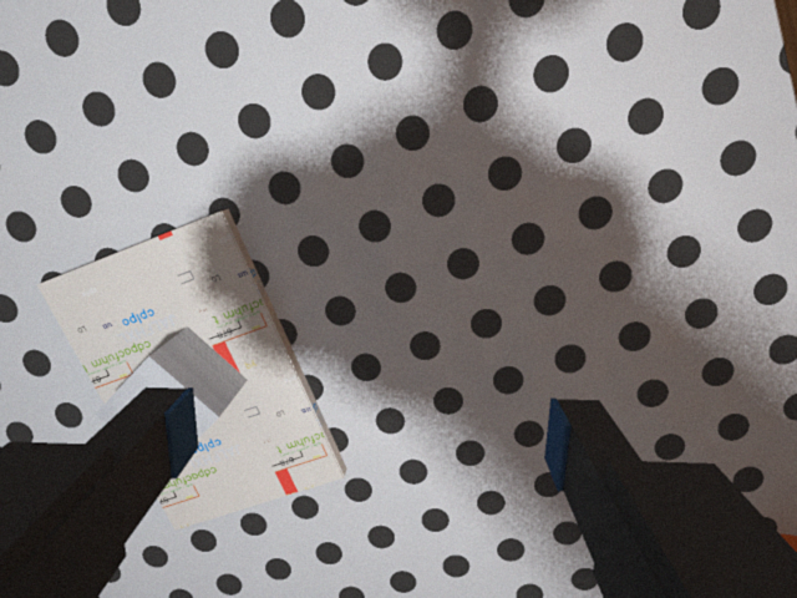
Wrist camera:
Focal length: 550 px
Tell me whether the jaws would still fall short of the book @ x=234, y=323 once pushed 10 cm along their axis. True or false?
True.
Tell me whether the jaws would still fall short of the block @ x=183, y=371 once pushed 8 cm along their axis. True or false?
True.
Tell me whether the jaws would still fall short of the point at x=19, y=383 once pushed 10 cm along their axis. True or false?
True.
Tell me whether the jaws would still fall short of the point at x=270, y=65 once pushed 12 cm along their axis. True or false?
True.
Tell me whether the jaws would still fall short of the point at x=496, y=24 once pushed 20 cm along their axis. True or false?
True.
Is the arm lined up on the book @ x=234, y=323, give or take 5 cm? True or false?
False.
